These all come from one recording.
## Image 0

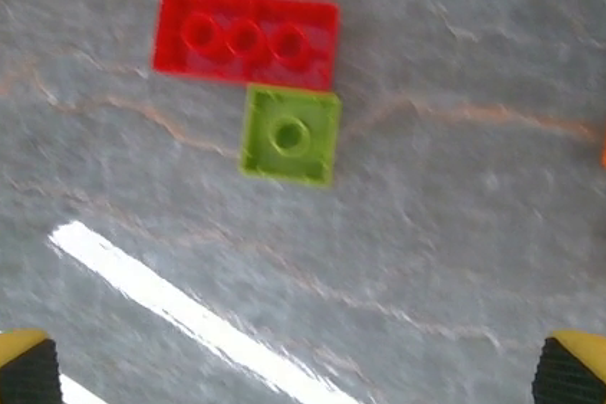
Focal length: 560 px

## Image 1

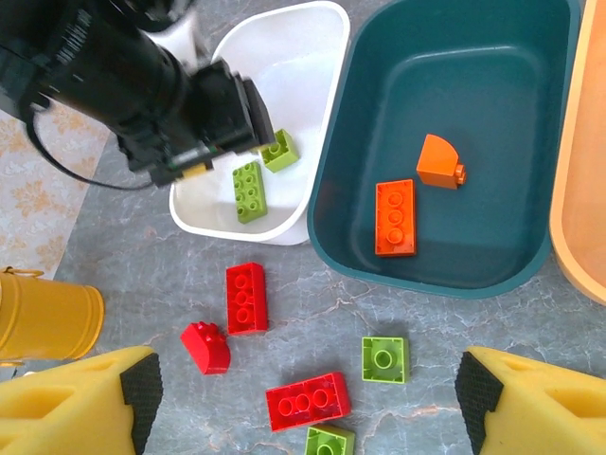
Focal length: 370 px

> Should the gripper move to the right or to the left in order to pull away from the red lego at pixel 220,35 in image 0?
right
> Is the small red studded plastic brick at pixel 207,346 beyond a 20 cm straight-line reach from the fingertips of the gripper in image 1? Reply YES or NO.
YES
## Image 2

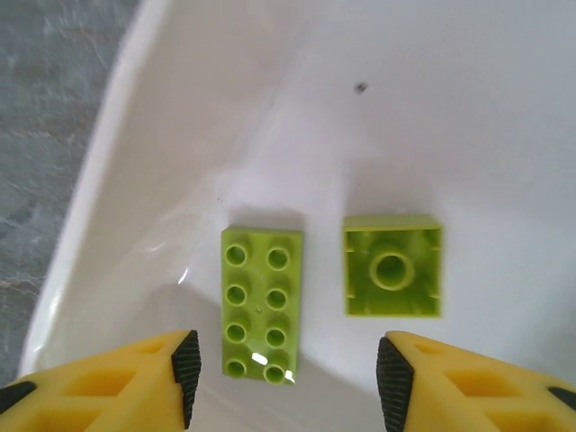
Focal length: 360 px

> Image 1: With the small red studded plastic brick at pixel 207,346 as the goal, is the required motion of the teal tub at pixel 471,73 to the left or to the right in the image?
left
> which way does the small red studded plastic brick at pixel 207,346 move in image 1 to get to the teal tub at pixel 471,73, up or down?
up
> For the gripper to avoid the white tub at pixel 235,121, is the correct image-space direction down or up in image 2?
down
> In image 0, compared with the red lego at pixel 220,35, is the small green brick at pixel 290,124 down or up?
down
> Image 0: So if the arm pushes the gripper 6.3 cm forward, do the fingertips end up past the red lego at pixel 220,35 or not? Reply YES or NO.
NO
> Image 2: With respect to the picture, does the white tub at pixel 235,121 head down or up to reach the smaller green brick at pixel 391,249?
down
